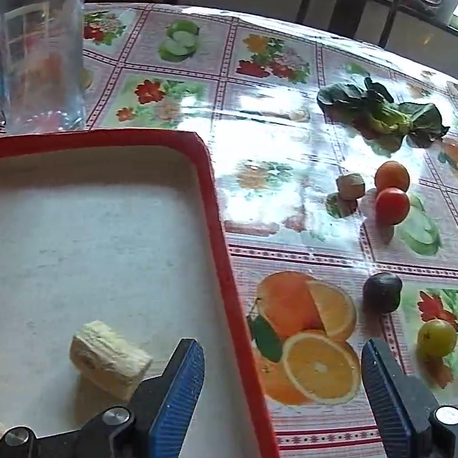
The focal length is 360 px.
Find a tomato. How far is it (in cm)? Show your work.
Position in the image: (391, 204)
Edges: (392, 187), (392, 224)
Apparent size = 224 - 187 = 37 px
True size ≈ 3.1 cm
Depth = focal length * true size / apparent size = 360 * 3.1 / 37 = 30.2 cm
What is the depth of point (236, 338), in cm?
17.9
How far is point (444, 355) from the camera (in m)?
0.211
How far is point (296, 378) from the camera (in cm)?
19.2
